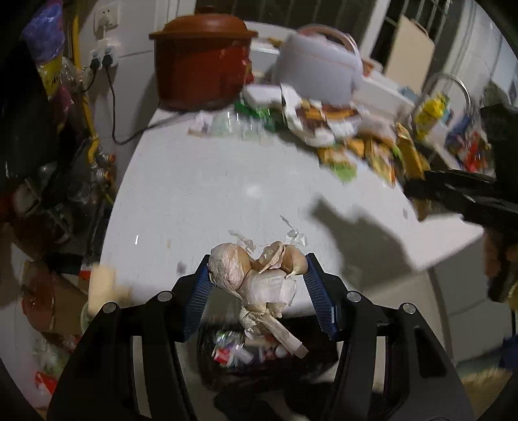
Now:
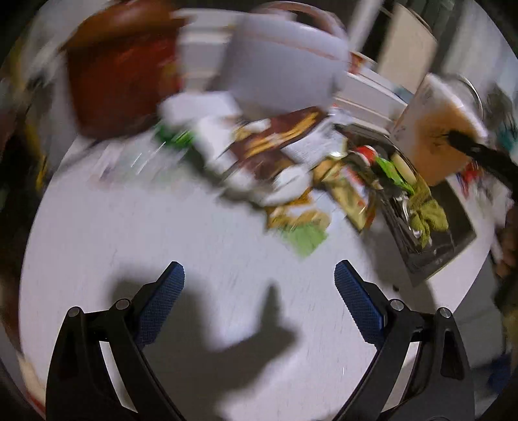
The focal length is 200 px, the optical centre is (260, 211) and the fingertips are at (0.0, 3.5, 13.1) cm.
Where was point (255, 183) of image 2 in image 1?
[315, 135]
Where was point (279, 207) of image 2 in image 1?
[326, 152]
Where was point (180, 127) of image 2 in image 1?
[257, 105]
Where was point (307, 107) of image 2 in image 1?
[341, 104]
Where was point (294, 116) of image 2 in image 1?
[333, 107]
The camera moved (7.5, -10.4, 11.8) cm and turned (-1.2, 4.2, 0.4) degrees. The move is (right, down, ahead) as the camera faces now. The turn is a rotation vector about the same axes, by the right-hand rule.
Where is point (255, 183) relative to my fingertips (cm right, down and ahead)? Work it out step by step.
In image 1: (315, 135)
Lens distortion: too large to triangulate
Depth ≈ 19.7 cm
Right of the camera = (x − centre x) × depth ÷ focal length = (255 − 260) × 19.7 ÷ 200 = -0.5 cm
Down from the camera = (y − centre y) × depth ÷ focal length = (183 − 211) × 19.7 ÷ 200 = -2.8 cm
From the fingertips = (right, down, depth) − fingertips = (-0.5, -2.8, 19.7) − (0.0, 3.5, 13.1) = (-0.5, -6.3, 6.6) cm
Would the fingertips close on that exact spot? no
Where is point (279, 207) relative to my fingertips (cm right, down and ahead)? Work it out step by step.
In image 1: (326, 152)
Lens distortion: too large to triangulate
Depth ≈ 21.4 cm
Right of the camera = (x − centre x) × depth ÷ focal length = (279 − 260) × 21.4 ÷ 200 = 2.0 cm
Down from the camera = (y − centre y) × depth ÷ focal length = (207 − 211) × 21.4 ÷ 200 = -0.4 cm
From the fingertips = (right, down, depth) − fingertips = (2.0, -0.4, 21.4) − (0.0, 3.5, 13.1) = (2.0, -3.9, 8.3) cm
Would the fingertips close on that exact spot? no
